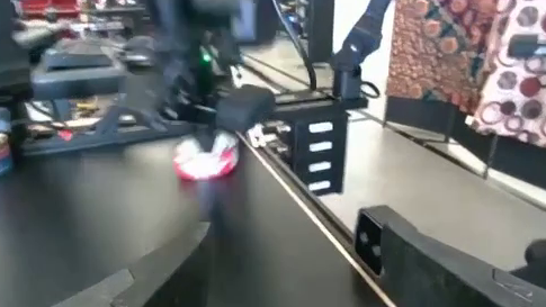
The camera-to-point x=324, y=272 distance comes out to 30 centimeters.
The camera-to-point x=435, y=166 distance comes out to 239 centimeters.
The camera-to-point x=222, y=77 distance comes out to 39 centimeters.
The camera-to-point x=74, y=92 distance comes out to 84 centimeters.
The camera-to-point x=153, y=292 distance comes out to 6 centimeters.
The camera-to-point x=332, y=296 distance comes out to 28 centimeters.
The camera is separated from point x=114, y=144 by 58 centimeters.
